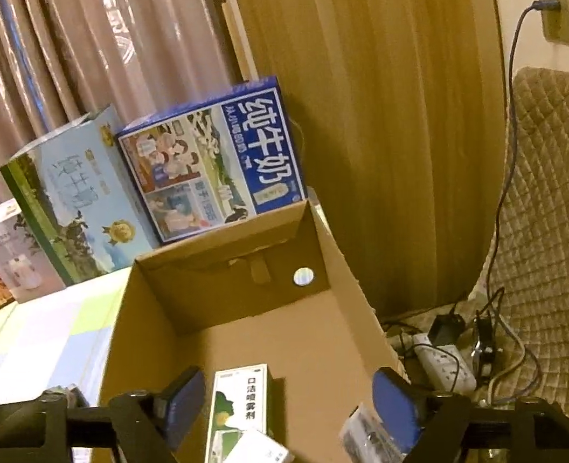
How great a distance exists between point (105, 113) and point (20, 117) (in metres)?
1.112

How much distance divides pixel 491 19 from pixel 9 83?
1.662m

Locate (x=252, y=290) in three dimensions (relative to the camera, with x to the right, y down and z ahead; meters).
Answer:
(-0.039, 0.071, 0.489)

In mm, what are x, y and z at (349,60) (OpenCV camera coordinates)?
(118, -318, 693)

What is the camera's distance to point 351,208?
84.0cm

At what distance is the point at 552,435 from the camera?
0.213 feet

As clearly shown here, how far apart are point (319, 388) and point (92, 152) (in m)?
0.496

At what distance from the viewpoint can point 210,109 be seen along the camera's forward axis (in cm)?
61.8

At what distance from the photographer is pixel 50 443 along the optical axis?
0.060 meters

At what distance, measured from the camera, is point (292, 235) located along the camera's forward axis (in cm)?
46.3

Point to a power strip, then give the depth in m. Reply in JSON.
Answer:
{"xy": [446, 363], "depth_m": 0.683}

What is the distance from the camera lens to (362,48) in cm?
68.5

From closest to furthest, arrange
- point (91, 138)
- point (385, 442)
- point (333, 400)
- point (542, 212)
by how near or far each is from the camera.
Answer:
point (385, 442)
point (333, 400)
point (91, 138)
point (542, 212)

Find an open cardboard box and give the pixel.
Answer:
(339, 263)

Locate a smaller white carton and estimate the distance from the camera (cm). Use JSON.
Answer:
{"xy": [254, 460], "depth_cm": 27.4}

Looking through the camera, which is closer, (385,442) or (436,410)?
(436,410)

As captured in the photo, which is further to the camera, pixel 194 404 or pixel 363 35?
pixel 363 35

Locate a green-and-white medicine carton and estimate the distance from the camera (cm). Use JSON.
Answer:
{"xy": [239, 409], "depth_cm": 35.0}

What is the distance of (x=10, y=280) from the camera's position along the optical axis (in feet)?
2.222

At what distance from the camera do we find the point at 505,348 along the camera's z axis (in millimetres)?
705

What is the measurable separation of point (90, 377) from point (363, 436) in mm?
390
